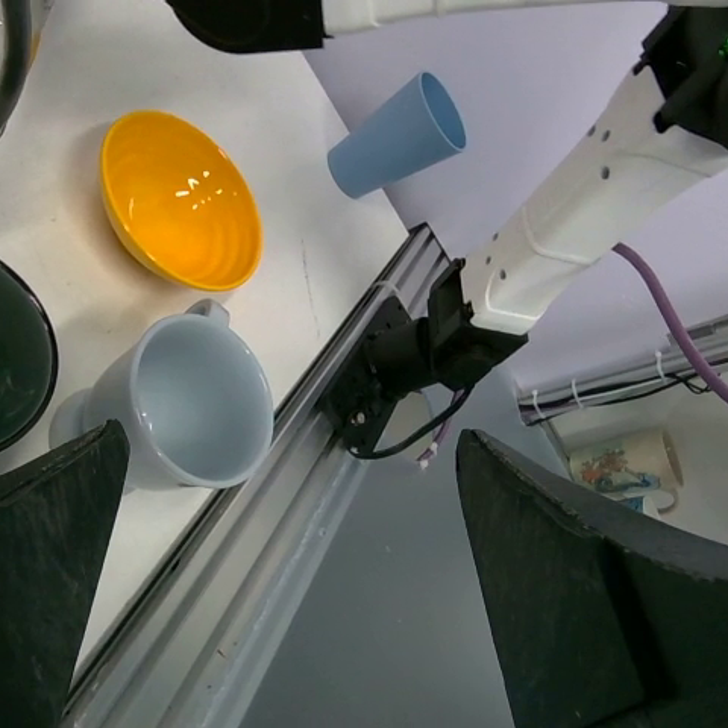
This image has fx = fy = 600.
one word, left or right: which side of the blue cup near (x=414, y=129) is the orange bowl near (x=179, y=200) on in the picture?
left
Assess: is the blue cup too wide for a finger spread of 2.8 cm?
Yes.
